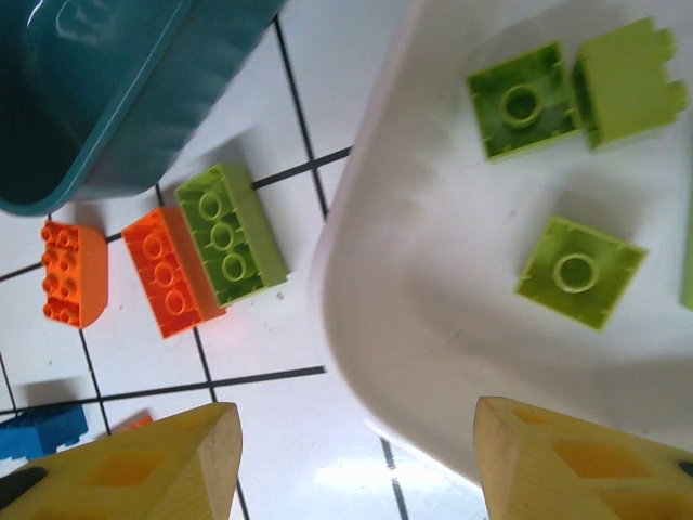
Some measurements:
Suppose I mirror this picture across its vertical axis. Would the orange brick at 159,243 then appear on the left or right?
right
If this photo were cut into a left photo and a right photo, which one, left or right, would the lime green lego at 227,222 mostly fit into?
left
Which direction, right or left, do you sweep the lime green lego at 227,222 to get it closer to the gripper, as the camera sees it?
right
Which half of the frame is the worse place to drop a tool that must not touch the orange brick at 159,243, right or left?
left
